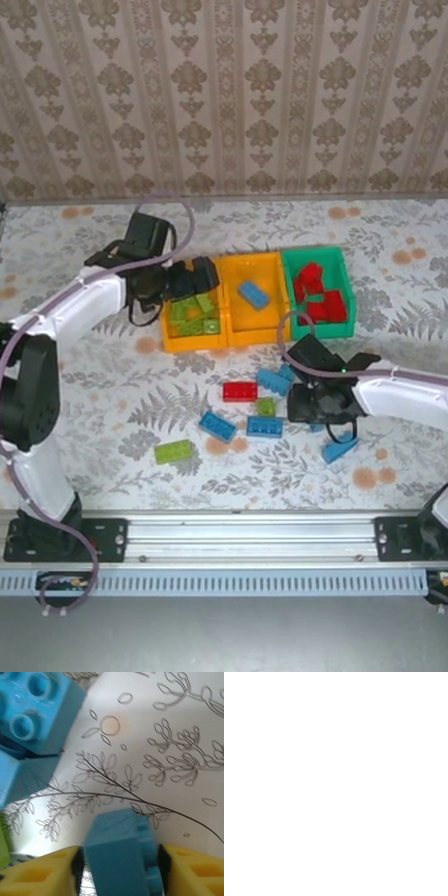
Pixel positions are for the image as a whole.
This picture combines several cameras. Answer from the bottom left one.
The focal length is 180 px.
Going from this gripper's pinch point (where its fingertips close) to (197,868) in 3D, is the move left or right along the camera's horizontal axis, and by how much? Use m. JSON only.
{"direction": "right", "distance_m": 0.028}

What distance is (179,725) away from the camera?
80 millimetres

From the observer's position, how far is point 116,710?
8.3cm

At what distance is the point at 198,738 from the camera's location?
7.9cm

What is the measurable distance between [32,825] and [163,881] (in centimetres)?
7.6

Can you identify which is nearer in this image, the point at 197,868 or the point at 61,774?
the point at 197,868

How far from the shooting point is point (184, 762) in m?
0.08

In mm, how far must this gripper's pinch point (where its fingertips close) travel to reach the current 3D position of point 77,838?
25

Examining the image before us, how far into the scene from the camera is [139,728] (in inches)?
3.27

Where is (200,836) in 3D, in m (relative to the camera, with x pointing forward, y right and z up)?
(0.087, 0.044, -0.026)

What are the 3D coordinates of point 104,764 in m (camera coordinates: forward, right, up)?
(0.089, -0.003, 0.010)

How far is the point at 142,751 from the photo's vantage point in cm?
8.5

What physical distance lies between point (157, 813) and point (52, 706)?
66mm

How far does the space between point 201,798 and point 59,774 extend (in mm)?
70

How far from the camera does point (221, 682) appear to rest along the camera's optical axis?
7.4cm

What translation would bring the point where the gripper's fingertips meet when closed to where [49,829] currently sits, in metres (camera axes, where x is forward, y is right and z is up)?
(0.008, -0.039, 0.010)

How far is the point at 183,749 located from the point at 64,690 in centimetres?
5.5

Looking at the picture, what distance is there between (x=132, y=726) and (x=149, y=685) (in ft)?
0.06

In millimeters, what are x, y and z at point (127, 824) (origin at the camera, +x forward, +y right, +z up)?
(71, 6, -16)

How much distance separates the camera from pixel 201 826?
0.09 m

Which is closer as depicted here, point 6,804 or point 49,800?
point 6,804

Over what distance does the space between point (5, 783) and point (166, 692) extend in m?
0.07

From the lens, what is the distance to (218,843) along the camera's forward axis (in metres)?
0.09

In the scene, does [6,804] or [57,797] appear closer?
[6,804]
